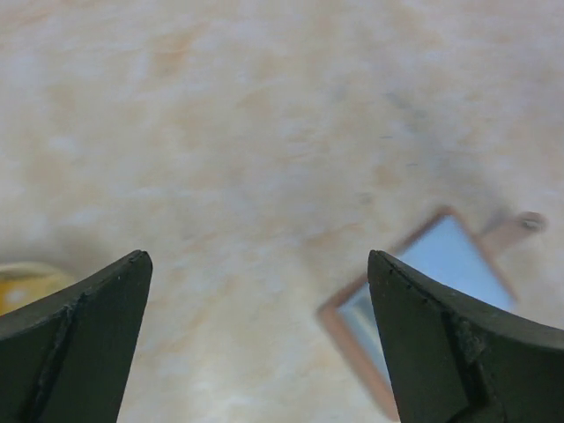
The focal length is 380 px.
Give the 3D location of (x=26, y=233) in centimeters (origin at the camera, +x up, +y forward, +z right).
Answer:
(-1.6, 25.5, -17.9)

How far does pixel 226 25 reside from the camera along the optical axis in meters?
0.327

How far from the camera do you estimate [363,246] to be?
32.3 cm

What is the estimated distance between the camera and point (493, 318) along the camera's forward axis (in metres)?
0.087

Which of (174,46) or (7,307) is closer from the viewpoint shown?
(7,307)

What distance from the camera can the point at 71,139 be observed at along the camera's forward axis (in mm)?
274

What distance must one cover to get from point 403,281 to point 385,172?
9.43 inches

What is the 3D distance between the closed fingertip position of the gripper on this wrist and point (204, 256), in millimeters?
146

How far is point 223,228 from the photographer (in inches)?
11.56

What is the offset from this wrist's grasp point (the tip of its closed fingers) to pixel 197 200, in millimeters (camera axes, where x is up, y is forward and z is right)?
(28, 143, -56)

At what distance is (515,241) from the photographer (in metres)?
0.366

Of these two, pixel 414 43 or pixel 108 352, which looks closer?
pixel 108 352

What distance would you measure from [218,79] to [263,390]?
0.248 meters

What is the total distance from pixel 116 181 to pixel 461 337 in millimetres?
258

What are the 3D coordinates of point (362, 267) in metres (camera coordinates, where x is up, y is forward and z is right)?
(-0.046, 0.320, 0.066)

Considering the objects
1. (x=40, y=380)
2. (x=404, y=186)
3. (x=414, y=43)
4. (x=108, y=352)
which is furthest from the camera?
(x=414, y=43)

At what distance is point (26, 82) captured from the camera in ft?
0.895

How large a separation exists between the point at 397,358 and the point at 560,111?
1.363 feet

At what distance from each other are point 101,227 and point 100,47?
145 millimetres

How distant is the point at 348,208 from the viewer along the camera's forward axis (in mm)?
326

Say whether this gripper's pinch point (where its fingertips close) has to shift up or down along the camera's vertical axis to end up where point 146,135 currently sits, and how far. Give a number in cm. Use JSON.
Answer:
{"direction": "up", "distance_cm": 7.9}

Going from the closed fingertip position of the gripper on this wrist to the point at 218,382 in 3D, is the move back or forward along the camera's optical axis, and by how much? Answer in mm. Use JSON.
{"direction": "forward", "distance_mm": 124}

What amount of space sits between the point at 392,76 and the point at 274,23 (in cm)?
12.0

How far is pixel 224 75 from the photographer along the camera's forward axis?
317 mm

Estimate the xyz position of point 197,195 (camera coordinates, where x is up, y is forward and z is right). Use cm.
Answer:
(1.3, 29.3, -6.6)

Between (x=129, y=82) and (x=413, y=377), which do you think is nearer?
(x=413, y=377)

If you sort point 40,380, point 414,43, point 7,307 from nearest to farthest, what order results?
point 40,380, point 7,307, point 414,43
